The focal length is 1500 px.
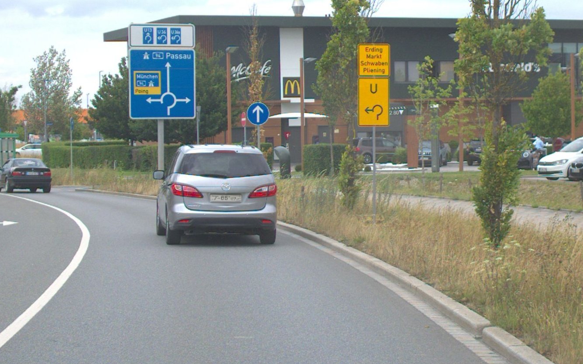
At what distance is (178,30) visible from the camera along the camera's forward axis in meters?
55.7

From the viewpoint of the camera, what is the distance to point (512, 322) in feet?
38.8

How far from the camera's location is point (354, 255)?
825 inches

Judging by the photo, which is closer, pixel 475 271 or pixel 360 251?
pixel 475 271

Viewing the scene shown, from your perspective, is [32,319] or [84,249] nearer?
[32,319]

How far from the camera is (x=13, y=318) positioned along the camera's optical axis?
13.2 meters

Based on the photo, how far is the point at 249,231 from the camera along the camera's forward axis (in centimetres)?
2336

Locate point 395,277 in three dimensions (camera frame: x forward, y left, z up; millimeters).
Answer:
(17560, -1216, -1109)

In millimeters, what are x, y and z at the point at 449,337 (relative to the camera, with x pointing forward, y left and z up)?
(11986, -1263, -1236)

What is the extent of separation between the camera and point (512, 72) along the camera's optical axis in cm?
1896

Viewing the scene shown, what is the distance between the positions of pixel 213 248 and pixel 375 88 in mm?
6268

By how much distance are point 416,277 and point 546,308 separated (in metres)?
5.17

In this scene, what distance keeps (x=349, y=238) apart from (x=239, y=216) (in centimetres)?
178

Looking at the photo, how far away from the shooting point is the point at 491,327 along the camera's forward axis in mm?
11904

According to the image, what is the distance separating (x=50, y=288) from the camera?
16.0 meters

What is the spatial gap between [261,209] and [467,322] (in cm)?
1000

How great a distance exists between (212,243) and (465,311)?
1085 centimetres

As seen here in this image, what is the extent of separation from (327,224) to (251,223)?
4.36 m

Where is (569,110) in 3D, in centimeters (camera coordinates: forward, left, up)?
(7907, -1472, 378)

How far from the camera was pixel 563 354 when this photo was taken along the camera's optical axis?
33.2 feet

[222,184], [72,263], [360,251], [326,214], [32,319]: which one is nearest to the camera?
[32,319]

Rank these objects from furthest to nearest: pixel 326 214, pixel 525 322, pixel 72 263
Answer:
pixel 326 214
pixel 72 263
pixel 525 322

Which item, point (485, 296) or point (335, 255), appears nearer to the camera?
point (485, 296)
